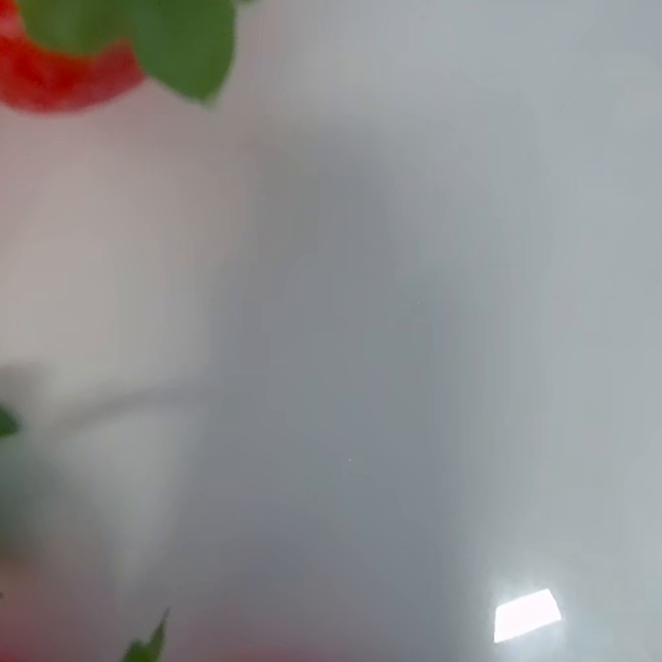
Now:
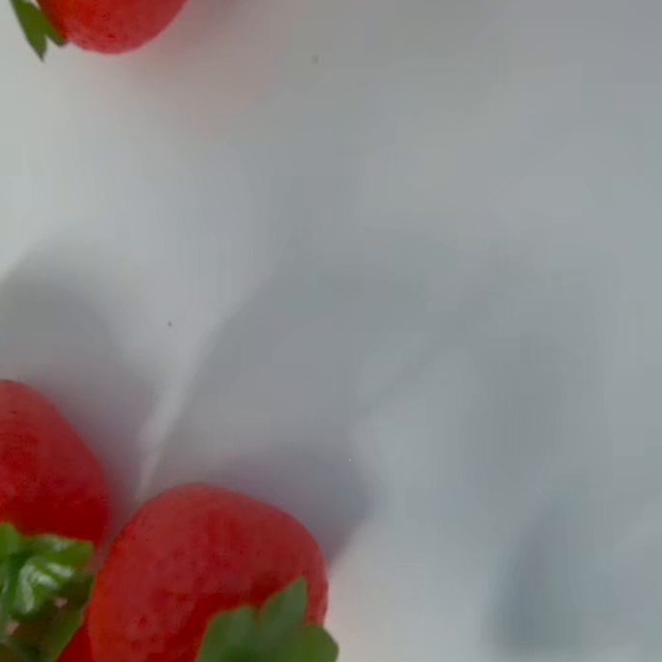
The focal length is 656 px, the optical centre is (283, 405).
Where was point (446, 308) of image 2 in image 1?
out of view
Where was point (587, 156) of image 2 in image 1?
out of view
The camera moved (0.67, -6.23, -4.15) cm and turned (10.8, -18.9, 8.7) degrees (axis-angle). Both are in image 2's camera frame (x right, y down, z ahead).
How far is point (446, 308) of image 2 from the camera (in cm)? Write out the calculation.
In image 1: out of view, so can't triangulate
Estimated depth ~ 11.1 cm
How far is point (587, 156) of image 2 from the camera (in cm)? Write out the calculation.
In image 1: out of view, so can't triangulate
Estimated depth ~ 10.2 cm
